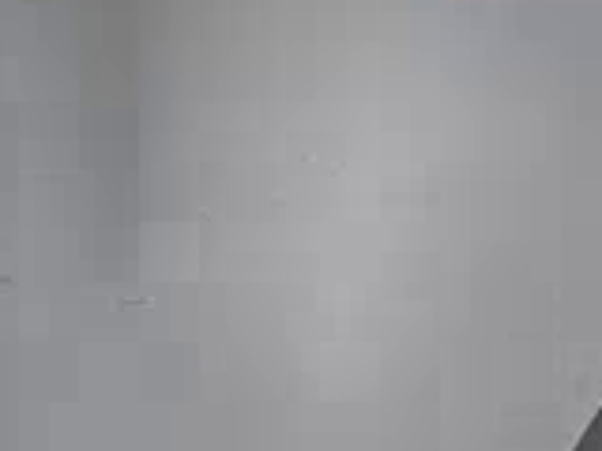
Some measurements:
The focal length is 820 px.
farther from viewpoint the point at column 317, row 347 vs the point at column 182, row 208 - the point at column 317, row 347
farther from viewpoint the point at column 498, row 193 vs the point at column 186, row 197 - the point at column 498, row 193
farther from viewpoint the point at column 314, row 171 vs the point at column 77, row 114 - the point at column 314, row 171
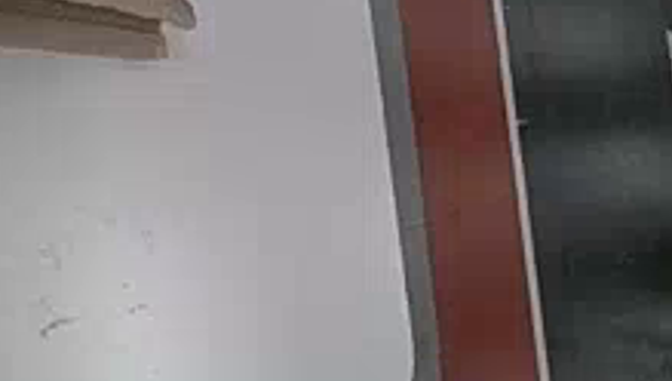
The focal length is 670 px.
farther from viewpoint the point at column 366, row 155 vs the point at column 90, row 167 - the point at column 366, row 155
farther from viewpoint the point at column 360, row 351 vs the point at column 99, row 102 - the point at column 360, row 351
farther from viewpoint the point at column 587, row 321 vs the point at column 115, row 81 - the point at column 587, row 321
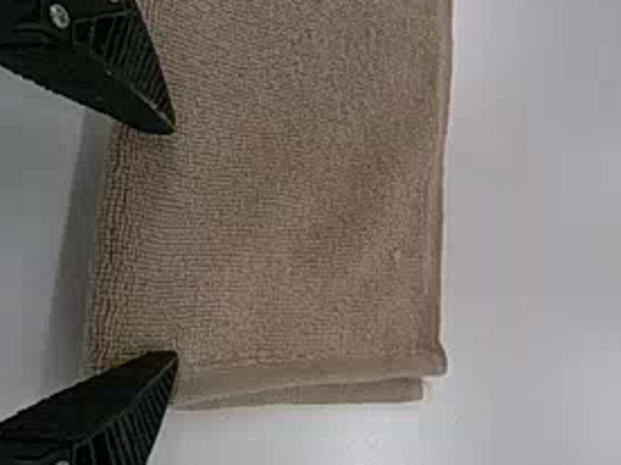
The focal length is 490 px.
farther from viewpoint the point at column 43, row 207 vs the point at column 383, row 79 - the point at column 383, row 79
farther from viewpoint the point at column 311, row 43 vs the point at column 122, row 160 - the point at column 311, row 43
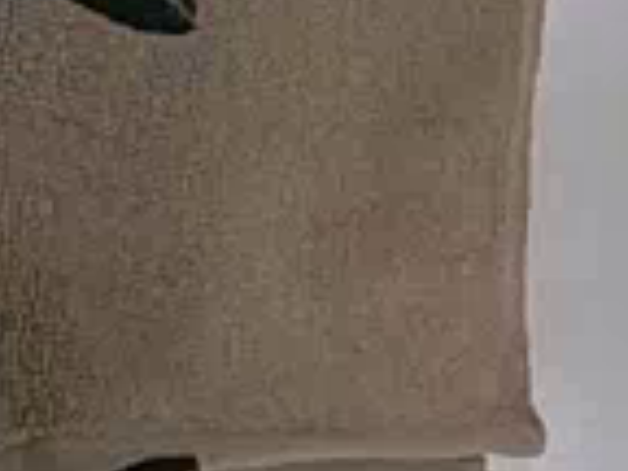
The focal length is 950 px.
farther from viewpoint the point at column 71, row 385 vs the point at column 551, row 233 - the point at column 551, row 233
